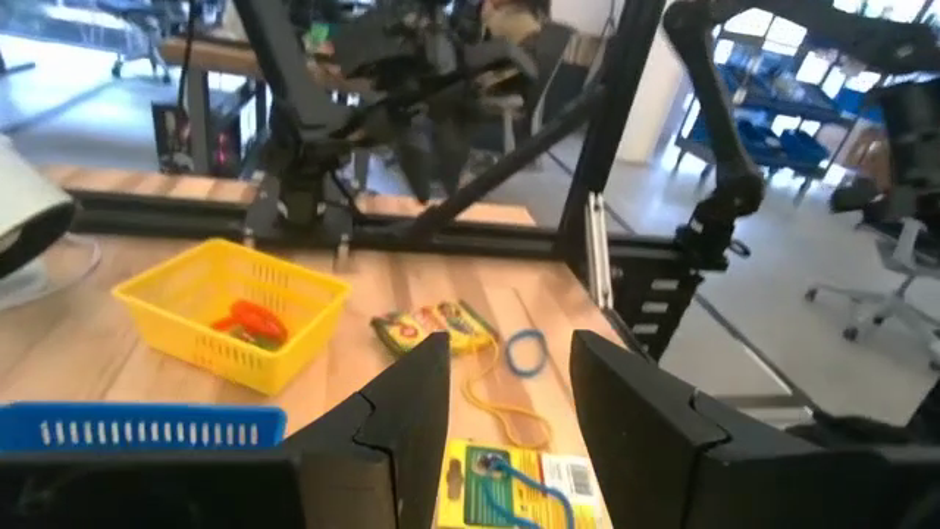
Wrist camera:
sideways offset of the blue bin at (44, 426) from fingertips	26 cm left
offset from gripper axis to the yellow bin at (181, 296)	27 cm left, 11 cm down
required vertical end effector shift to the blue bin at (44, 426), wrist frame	12 cm down
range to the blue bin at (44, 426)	27 cm
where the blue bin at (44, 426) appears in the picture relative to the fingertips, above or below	below
